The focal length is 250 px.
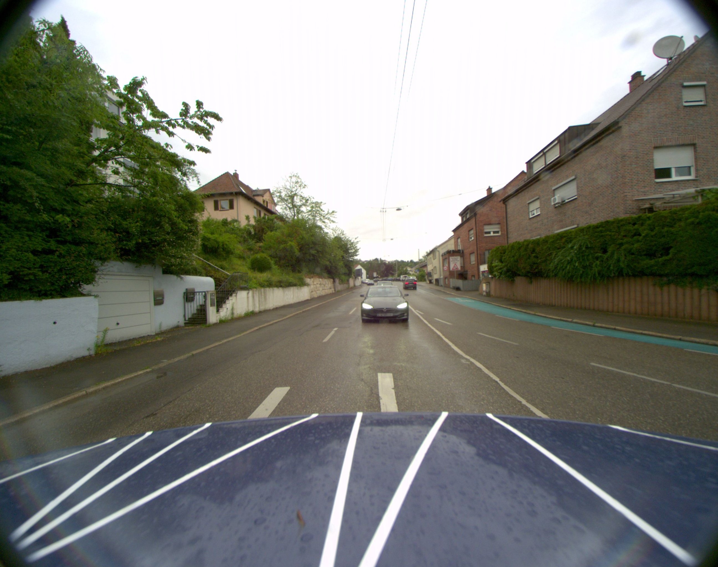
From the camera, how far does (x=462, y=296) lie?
75.3ft

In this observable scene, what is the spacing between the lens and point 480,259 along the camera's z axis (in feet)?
92.2

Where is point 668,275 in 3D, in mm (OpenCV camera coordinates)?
(11164, -408, 9148)

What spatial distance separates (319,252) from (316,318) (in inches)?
840

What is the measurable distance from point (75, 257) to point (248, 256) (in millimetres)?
15619

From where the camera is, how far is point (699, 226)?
8.26 meters

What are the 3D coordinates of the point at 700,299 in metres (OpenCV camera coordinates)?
(11.71, 0.45, 8.67)

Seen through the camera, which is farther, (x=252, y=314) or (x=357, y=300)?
(x=357, y=300)

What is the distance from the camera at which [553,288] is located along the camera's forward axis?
1365 cm

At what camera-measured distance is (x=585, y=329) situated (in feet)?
29.2

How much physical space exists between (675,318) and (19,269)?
735 inches

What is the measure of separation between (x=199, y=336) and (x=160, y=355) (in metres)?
2.34

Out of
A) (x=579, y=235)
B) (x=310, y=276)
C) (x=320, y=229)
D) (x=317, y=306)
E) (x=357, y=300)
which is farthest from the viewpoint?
(x=320, y=229)

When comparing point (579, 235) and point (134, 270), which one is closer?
point (134, 270)

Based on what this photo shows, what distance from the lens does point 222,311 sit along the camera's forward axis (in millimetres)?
11606

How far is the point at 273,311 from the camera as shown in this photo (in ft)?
53.8

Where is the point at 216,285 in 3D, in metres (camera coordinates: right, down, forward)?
(-7.89, -0.05, 13.86)

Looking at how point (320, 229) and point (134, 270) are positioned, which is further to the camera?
point (320, 229)

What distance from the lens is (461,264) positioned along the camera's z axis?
33902 mm

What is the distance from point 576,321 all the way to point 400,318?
22.4 feet

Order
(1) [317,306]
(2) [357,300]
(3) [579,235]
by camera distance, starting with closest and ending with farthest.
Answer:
(3) [579,235], (1) [317,306], (2) [357,300]

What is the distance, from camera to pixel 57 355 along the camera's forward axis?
562 cm

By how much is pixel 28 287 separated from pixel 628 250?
1809cm
